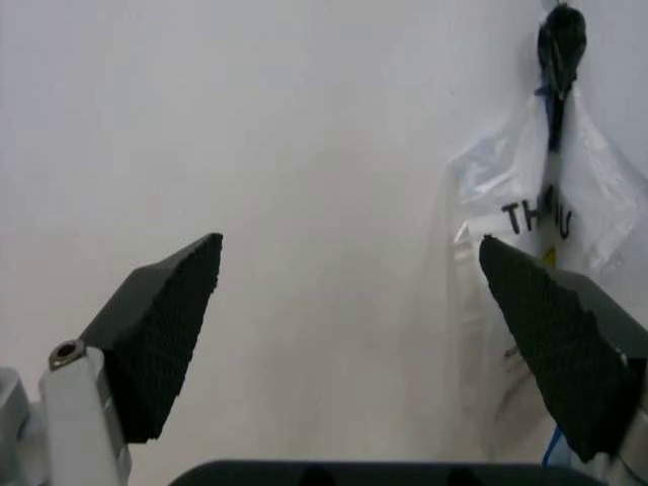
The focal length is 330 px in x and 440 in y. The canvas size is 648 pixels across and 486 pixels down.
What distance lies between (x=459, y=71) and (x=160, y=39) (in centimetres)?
36.3

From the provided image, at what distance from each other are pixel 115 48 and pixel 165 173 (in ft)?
0.385

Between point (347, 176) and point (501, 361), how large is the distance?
25.8 centimetres

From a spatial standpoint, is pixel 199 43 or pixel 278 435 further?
pixel 278 435

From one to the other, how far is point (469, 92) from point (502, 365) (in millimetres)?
261

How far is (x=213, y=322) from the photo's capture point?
44.8 cm

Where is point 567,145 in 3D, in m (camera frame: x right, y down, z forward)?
(0.301, -0.091, 0.402)

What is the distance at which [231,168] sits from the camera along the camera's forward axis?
0.413m

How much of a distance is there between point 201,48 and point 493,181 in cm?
36.9

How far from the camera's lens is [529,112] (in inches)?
16.03

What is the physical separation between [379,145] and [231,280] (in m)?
0.236

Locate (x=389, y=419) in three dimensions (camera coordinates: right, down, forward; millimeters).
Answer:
(102, 202, 502)

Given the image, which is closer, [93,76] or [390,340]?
[93,76]

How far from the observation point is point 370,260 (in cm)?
45.1

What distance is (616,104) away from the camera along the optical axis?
44.0 cm

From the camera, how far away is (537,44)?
39.9 centimetres

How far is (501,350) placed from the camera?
0.400 metres

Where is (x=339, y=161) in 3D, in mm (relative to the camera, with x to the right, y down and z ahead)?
(22, -79, 423)

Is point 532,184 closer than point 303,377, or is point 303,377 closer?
point 532,184

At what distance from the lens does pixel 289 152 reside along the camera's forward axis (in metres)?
0.415

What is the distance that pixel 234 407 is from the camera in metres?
0.474
